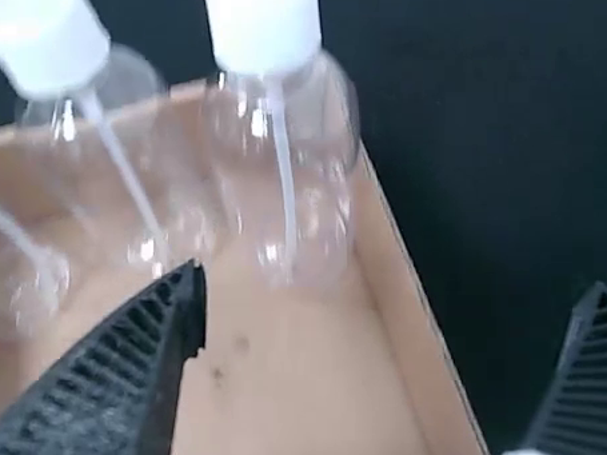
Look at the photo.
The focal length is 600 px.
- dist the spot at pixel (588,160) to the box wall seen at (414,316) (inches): 4.4
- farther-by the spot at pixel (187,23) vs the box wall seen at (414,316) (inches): 4.4
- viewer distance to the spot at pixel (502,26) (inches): 10.9
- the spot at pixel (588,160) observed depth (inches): 9.6
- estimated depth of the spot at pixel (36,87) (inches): 5.3
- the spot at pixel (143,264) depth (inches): 8.9
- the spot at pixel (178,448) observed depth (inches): 7.9
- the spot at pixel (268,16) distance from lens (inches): 5.1
